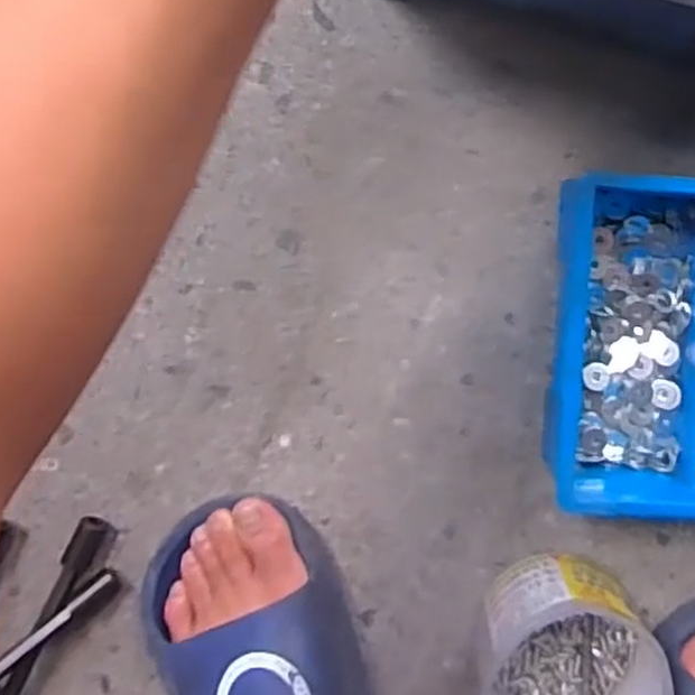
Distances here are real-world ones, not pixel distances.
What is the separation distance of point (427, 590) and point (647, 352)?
0.223 meters

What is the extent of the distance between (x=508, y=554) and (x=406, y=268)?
0.209 m

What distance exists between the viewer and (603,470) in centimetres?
50.7

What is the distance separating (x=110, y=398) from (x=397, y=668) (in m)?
0.269

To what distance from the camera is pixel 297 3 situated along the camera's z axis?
500 mm

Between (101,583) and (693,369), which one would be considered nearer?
(693,369)

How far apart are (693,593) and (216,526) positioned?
0.326 meters

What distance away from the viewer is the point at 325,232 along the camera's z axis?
0.530 metres

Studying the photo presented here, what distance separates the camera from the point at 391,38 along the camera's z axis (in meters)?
0.498

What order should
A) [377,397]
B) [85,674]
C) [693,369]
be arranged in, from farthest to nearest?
[85,674] → [377,397] → [693,369]

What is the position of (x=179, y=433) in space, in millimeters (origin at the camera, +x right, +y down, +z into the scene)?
(-103, 52, 560)

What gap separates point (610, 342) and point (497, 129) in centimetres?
15.6

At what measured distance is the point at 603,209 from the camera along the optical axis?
468mm

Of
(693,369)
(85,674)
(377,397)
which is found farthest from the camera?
(85,674)

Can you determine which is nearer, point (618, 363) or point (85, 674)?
point (618, 363)

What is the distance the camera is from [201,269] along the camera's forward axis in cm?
54.2

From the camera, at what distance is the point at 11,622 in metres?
0.586

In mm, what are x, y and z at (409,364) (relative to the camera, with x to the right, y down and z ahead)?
(44, 10, 537)

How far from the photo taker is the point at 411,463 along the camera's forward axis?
0.556 metres

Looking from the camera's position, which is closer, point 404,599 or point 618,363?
point 618,363

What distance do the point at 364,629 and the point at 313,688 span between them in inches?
2.82

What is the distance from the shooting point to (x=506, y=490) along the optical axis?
1.773 ft

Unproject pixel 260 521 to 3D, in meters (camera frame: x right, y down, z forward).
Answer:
(-0.049, 0.105, 0.532)
